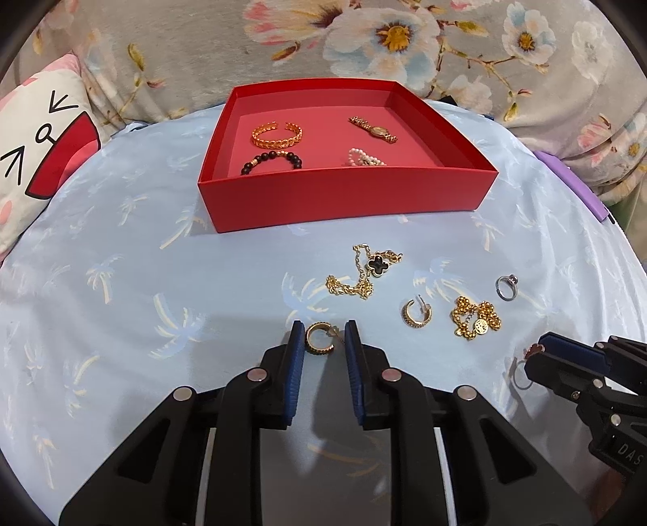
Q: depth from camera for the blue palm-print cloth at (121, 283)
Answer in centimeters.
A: 14.1
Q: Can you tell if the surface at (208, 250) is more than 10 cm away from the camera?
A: Yes
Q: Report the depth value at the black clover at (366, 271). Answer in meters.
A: 0.160
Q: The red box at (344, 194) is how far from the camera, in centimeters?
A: 16.9
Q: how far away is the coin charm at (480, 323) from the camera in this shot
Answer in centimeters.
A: 13.3
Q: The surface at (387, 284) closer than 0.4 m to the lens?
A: Yes
